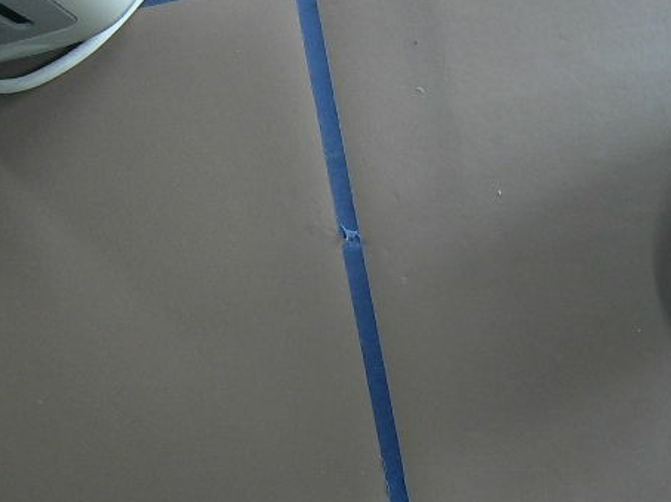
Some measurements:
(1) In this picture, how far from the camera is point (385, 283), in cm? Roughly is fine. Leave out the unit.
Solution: 34
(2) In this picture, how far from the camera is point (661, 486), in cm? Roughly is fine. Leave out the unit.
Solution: 35
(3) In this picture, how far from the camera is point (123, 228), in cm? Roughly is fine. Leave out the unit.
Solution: 34
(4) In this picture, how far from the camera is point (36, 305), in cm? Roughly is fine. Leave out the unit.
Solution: 34
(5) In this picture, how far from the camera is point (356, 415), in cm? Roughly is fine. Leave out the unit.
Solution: 35
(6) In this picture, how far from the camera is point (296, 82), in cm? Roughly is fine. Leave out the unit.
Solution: 33
